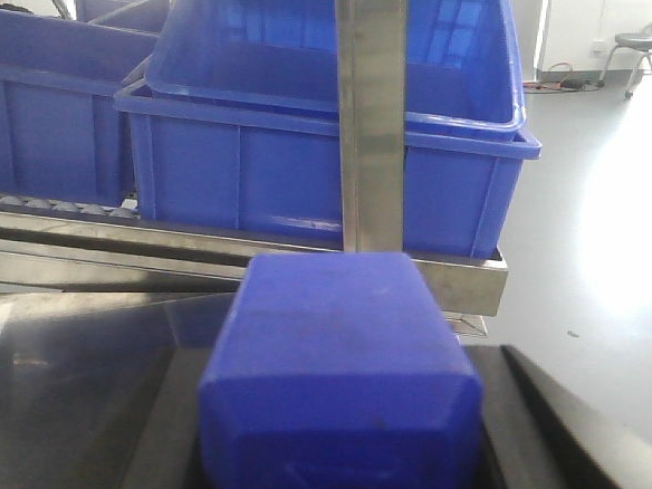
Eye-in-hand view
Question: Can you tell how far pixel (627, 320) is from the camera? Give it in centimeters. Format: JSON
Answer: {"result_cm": 174.5}

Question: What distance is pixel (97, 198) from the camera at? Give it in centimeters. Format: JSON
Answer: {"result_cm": 71.2}

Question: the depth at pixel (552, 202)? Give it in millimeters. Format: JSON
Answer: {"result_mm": 2594}

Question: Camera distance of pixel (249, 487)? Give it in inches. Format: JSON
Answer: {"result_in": 3.5}

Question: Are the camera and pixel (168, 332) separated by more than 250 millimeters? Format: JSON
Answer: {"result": true}

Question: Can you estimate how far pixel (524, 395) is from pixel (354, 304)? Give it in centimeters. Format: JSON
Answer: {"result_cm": 3.7}

